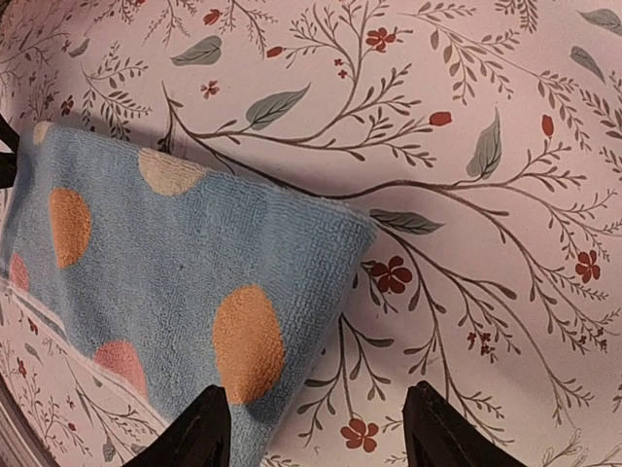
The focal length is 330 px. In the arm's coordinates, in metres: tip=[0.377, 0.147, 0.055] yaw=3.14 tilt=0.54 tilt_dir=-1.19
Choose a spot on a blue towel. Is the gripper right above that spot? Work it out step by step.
Blue towel: pixel (187, 276)
Going straight down, the gripper lands at: (337, 359)
Error right in the picture ≈ -0.064 m
Error up in the picture ≈ 0.036 m
Picture right, in the arm's axes = (cos(yaw), sin(yaw)) = (cos(3.14), sin(3.14)) = (-1.000, 0.002)
Picture up, in the arm's axes = (-sin(yaw), cos(yaw)) = (-0.002, -1.000)
Move = error right · picture right + error up · picture up = -0.064 · (-1.000, 0.002) + 0.036 · (-0.002, -1.000) = (0.064, -0.036) m
New position = tip + move = (0.377, 0.147) + (0.064, -0.036) = (0.441, 0.111) m
Length of the move = √(0.064² + (-0.036)²) = 0.073 m
Lined up (within 0.02 m)? 0.073 ≥ 0.02, so no
